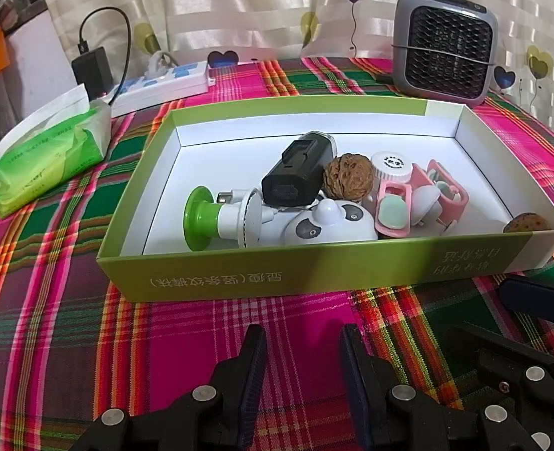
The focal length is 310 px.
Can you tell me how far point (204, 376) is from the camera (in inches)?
4.53

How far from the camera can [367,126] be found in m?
0.231

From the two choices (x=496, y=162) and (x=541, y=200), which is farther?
(x=496, y=162)

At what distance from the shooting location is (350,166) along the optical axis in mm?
161

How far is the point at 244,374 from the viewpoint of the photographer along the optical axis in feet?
0.278

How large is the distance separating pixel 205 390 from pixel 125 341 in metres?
0.074

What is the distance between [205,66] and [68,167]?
21.7 centimetres

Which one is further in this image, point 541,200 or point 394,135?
point 394,135

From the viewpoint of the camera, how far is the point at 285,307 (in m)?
0.136

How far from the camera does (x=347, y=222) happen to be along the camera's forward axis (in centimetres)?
14.1

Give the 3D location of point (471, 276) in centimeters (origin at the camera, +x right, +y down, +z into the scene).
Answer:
(10.1, 2.5, 13.6)

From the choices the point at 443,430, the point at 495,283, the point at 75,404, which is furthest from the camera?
the point at 495,283

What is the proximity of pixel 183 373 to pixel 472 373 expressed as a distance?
126mm

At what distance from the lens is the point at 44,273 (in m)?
0.162

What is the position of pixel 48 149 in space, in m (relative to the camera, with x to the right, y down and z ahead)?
(-0.211, -0.075, 0.221)

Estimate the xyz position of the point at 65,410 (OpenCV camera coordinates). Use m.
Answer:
(-0.104, 0.083, 0.101)

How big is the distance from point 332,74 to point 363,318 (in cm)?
34.4

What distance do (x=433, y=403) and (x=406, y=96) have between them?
0.338 meters

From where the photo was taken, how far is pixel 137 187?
0.538 feet

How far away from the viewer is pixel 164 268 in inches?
4.74

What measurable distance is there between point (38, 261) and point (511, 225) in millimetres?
304

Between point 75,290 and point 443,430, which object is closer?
point 443,430

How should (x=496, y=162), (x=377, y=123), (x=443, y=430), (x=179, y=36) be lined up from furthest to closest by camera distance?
(x=179, y=36), (x=377, y=123), (x=496, y=162), (x=443, y=430)
